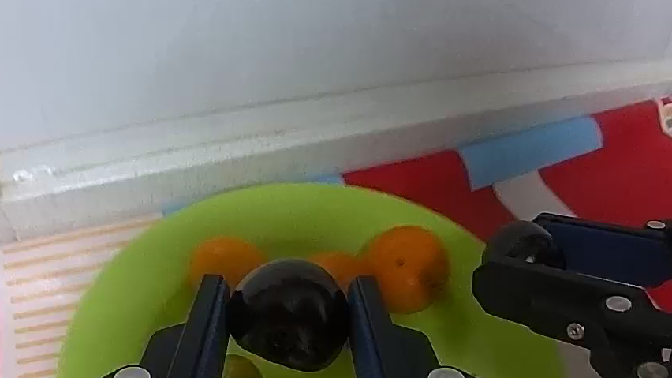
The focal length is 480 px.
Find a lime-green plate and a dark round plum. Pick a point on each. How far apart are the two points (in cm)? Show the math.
Lime-green plate: pixel (514, 347), depth ≈ 19.4 cm
Dark round plum: pixel (289, 323), depth ≈ 10.4 cm
Difference across the image ≈ 11.5 cm
Depth difference = 19.4 - 10.4 = 9.0 cm
Straight-line distance = √(difference across the image² + depth difference²) = √(11.5² + 9.0²) = 14.6 cm
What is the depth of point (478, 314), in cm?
21.2
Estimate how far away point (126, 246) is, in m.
0.22
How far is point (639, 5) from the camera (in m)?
0.33
